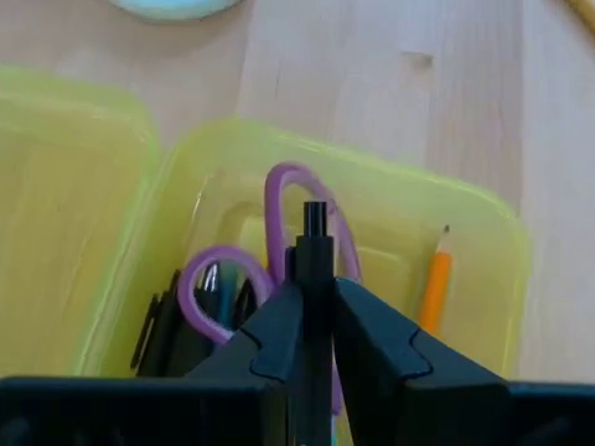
Along the optical axis, point (413, 156) is offset behind the black pen at (314, 242) by 9.8cm.
The depth of the orange pencil at (433, 288) exceeds that of point (158, 346) by 2.4cm.
The depth of the yellow-green supply box at (233, 186) is 18.5cm.
